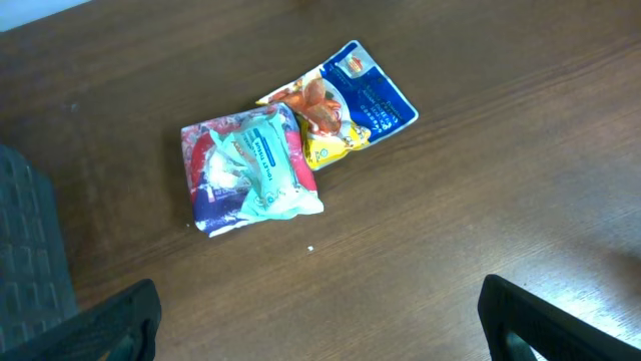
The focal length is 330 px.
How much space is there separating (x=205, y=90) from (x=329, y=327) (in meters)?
0.340

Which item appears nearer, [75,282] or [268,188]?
[268,188]

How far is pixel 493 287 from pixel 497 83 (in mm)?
426

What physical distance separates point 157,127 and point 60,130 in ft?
0.436

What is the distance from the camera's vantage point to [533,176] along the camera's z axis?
15.71 inches

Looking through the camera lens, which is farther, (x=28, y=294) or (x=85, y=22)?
(x=85, y=22)

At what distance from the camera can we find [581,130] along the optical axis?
41.4cm

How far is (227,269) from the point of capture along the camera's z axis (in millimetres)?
377

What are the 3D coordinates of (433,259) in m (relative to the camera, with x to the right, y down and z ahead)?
(0.130, 0.090, 0.375)

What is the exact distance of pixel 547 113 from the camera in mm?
422

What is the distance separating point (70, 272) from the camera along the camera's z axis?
379mm

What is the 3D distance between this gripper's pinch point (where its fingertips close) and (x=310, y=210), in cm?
22.5

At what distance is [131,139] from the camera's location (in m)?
0.425

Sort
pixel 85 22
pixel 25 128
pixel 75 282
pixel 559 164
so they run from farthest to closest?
pixel 85 22 > pixel 25 128 > pixel 559 164 > pixel 75 282

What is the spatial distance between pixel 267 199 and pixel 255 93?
193mm

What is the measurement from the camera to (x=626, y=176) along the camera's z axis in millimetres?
396

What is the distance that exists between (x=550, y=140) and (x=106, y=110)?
0.586 meters

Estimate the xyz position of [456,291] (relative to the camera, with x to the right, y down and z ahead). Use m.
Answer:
(0.152, 0.124, 0.365)

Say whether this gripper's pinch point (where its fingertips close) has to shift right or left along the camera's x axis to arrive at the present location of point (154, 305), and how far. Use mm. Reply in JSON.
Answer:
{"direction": "left", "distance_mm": 48}

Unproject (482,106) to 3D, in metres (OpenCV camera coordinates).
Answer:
(0.212, -0.099, 0.426)

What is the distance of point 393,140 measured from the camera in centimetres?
41.6

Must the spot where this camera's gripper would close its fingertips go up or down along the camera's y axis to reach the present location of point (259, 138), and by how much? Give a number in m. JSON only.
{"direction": "up", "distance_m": 0.075}

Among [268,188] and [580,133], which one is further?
[580,133]

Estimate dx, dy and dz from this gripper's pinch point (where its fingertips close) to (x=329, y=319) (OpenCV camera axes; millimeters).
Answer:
(10, 119, 265)

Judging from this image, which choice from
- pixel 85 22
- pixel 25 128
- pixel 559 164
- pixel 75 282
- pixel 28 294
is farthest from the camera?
pixel 85 22

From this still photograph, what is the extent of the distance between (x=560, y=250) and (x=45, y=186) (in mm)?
621

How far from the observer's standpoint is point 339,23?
0.467m
